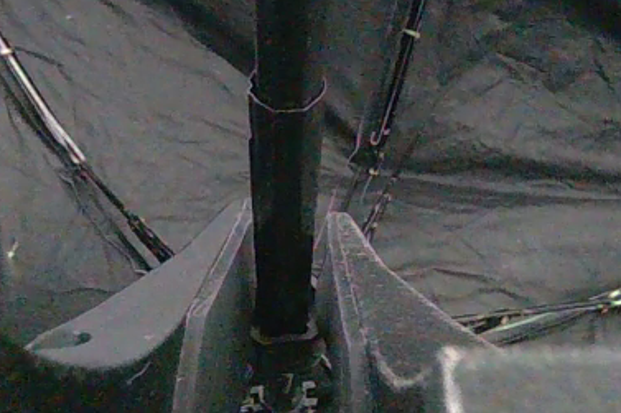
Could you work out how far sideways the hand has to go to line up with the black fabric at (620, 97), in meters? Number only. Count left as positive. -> -0.172
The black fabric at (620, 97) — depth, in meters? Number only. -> 0.349
